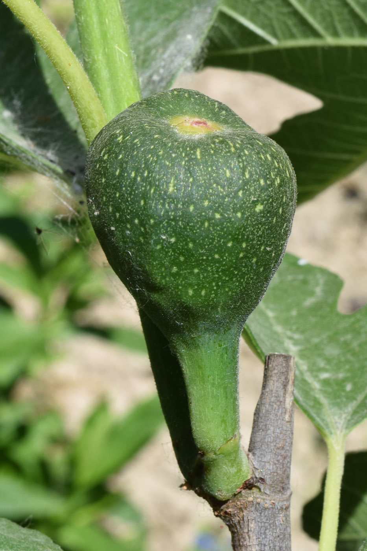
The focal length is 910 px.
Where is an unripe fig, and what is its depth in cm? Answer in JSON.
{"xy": [193, 240], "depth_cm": 14.4}
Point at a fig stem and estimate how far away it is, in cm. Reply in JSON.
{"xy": [214, 409], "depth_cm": 15.3}
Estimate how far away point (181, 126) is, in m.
0.151
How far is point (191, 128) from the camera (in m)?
0.151
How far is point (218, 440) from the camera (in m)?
0.153
